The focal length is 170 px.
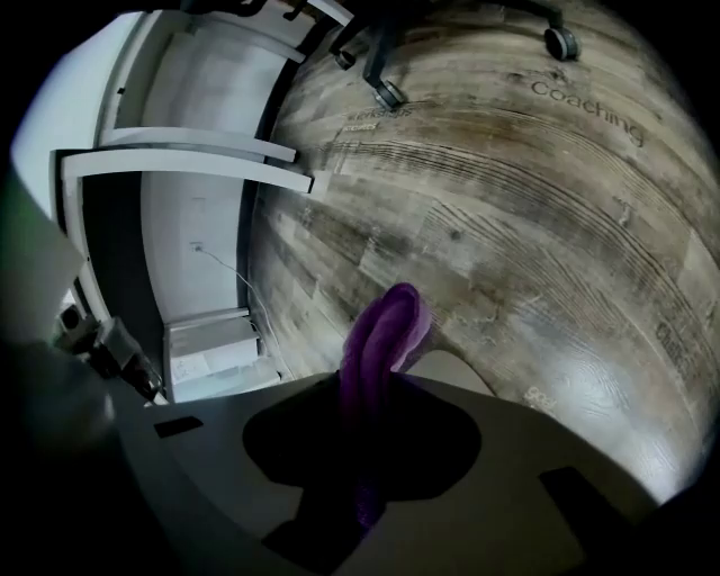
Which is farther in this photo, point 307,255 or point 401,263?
point 307,255

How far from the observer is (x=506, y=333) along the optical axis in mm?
207

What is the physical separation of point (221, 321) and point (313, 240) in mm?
1288

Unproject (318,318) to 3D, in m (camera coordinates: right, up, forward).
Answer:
(-0.146, -0.094, 0.539)

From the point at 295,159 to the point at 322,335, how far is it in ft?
2.291

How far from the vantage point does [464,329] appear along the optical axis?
0.252 meters

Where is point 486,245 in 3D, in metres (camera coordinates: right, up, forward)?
(0.182, 0.066, 0.216)

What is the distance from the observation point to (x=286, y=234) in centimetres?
64.8

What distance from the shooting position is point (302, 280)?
1.932ft

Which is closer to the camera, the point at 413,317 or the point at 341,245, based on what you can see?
the point at 413,317

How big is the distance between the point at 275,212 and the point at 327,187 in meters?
0.437

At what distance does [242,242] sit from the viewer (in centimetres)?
104.2

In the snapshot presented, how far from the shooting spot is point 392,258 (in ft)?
1.089

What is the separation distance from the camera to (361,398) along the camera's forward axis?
90 mm

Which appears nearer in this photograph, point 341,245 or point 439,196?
point 439,196

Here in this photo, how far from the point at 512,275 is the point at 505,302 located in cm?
4.0

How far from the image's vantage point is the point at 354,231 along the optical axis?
15.37 inches

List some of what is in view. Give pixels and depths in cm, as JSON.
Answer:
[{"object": "cloth", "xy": [385, 338], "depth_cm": 10.1}]
